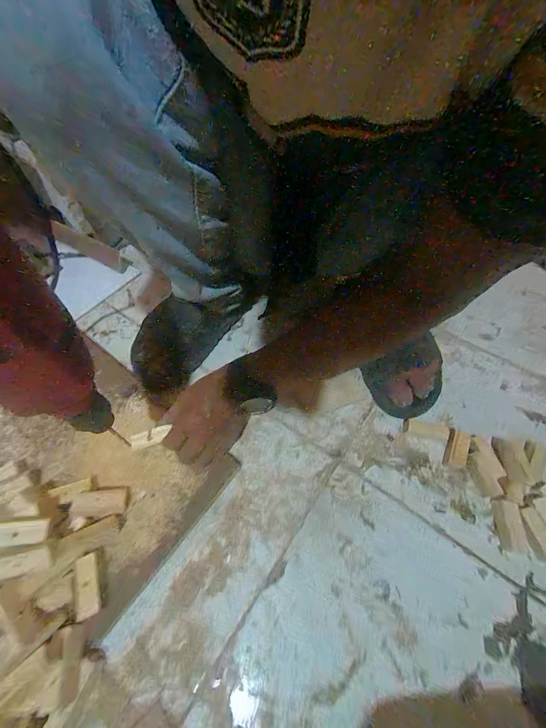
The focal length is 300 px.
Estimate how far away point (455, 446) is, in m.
0.38
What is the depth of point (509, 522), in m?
0.33
